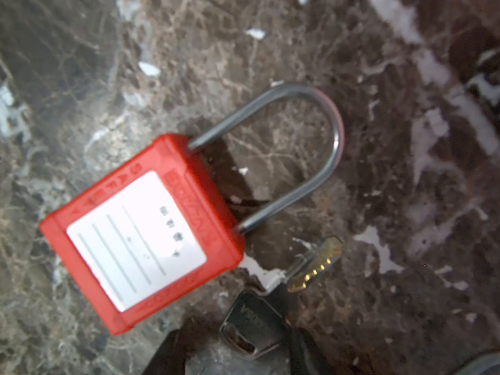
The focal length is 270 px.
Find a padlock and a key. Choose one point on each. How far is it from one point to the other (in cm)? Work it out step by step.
Padlock: pixel (148, 235), depth ≈ 7.5 cm
Key: pixel (255, 325), depth ≈ 9.5 cm
Gap in the image plane ≈ 4.6 cm
Depth gap = 9.5 - 7.5 = 2.0 cm
Straight-line distance = sqrt(gap in the image plane^2 + depth gap^2) = sqrt(4.6^2 + 2.0^2) = 5.0 cm
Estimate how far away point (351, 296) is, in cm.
9.3
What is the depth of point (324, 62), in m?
0.081
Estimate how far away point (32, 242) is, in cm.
9.7
